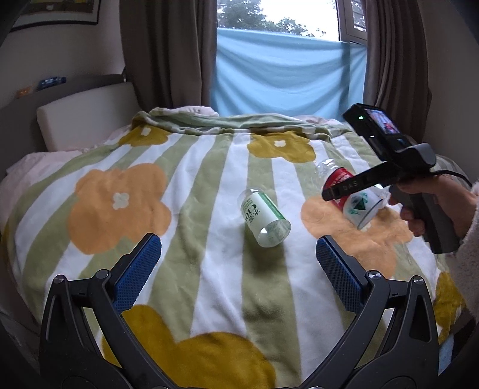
The span of the green-labelled cup from edge to edge is 59 mm.
The green-labelled cup lies at roughly 287 mm from the camera.
Of the blue sheet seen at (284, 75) and the cushion, the camera is farther from the blue sheet.
